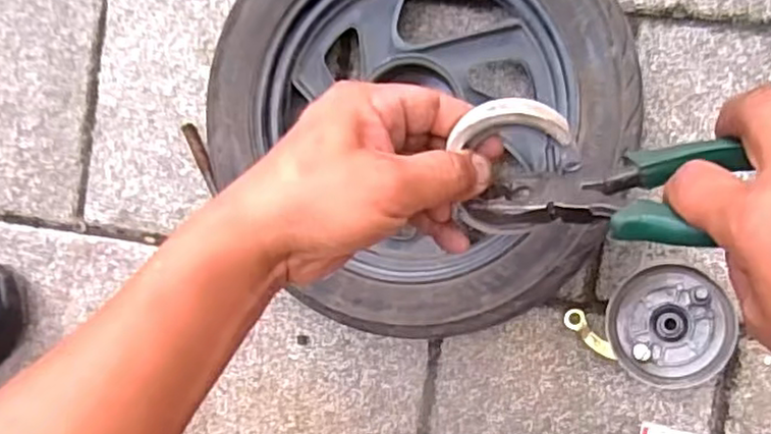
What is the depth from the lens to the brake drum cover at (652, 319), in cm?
57.1
